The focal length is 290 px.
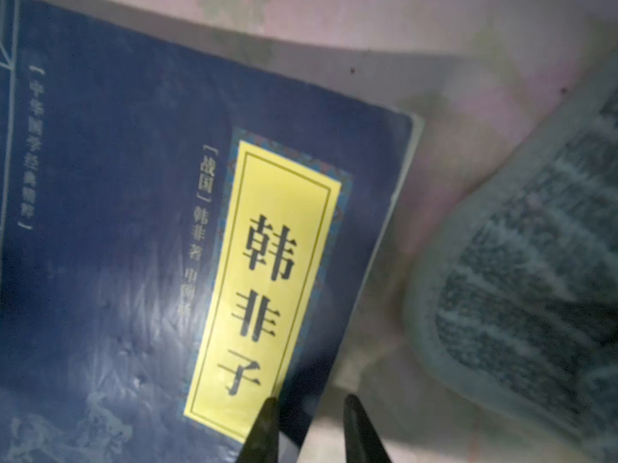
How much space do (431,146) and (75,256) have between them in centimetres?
11.6

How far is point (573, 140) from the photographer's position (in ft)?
0.256

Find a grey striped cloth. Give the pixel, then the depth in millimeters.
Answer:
(579, 244), 78 millimeters

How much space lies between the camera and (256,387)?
0.090 meters

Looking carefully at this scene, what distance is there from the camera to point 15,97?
3.39 inches

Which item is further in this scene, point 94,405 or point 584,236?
point 94,405

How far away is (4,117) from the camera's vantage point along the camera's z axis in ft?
0.287

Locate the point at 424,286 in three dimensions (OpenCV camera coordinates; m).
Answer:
(0.035, 0.016, 0.089)

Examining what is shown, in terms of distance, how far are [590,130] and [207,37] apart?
109 millimetres

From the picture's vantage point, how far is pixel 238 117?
77 mm

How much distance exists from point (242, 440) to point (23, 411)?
88mm

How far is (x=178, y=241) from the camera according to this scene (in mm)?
86

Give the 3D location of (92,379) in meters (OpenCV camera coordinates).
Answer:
(-0.077, 0.049, 0.099)

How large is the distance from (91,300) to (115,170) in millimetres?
42

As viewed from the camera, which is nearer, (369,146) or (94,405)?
(369,146)

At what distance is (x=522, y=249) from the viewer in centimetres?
8.2

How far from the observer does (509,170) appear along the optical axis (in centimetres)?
8.1
